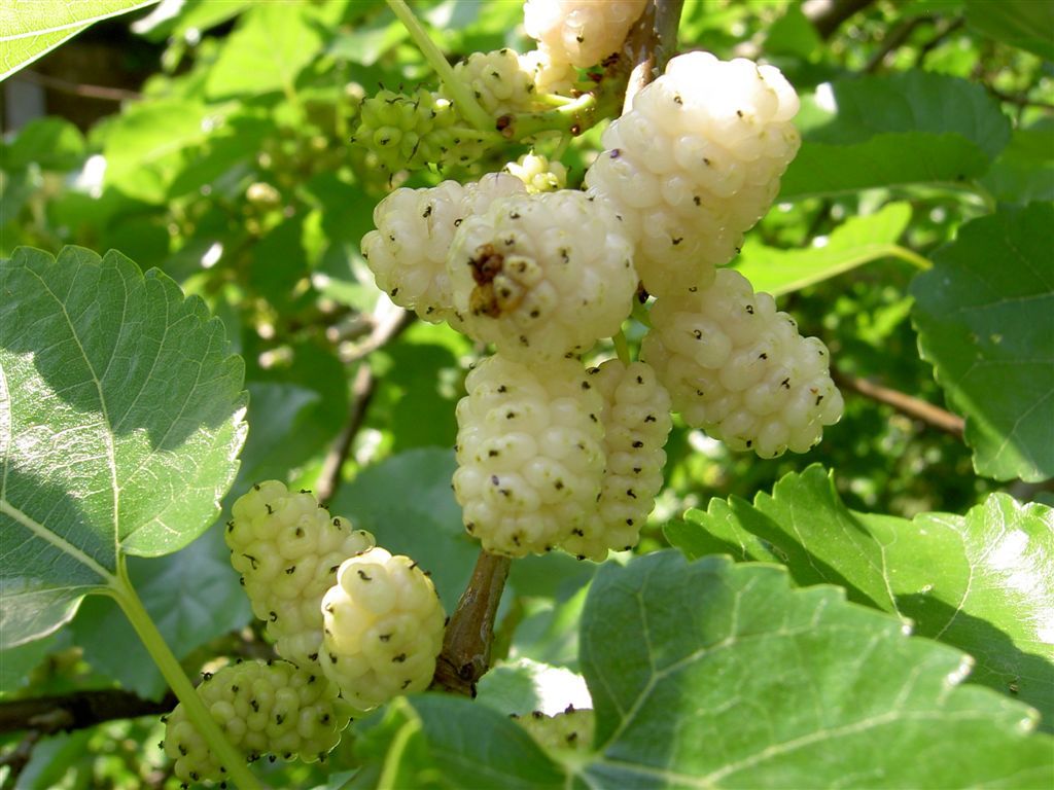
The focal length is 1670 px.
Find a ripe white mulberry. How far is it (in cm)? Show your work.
Location: (696, 166)
Endpoints: (645, 288), (746, 60)
Apparent size = √((746 - 645)² + (288 - 60)²) = 249 px
Physical size ≈ 2.2 cm
Depth = focal length × physical size / apparent size = 1670 × 2.2 / 249 = 14.8 cm
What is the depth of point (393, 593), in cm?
14.6
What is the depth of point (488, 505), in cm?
14.0
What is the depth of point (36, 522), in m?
0.174
